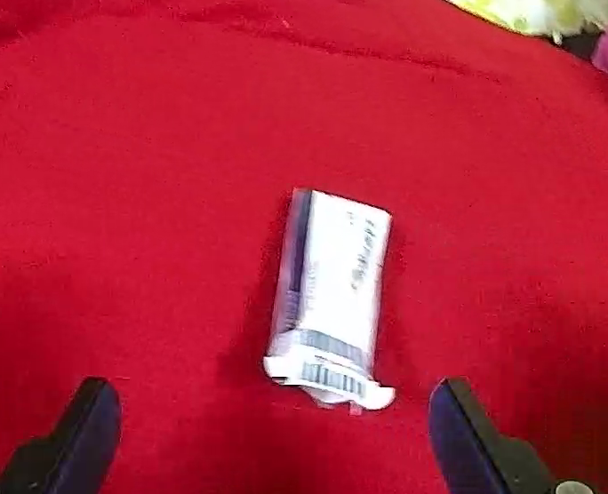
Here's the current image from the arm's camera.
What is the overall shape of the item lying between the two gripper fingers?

Rectangular box, longer than wide

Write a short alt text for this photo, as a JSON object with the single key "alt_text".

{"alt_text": "A small white box with dark purple markings and an open flap lies on red fabric, with two dark gripper fingertips at the lower edge."}

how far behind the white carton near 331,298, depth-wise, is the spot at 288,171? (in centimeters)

9.4

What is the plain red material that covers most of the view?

Red cloth

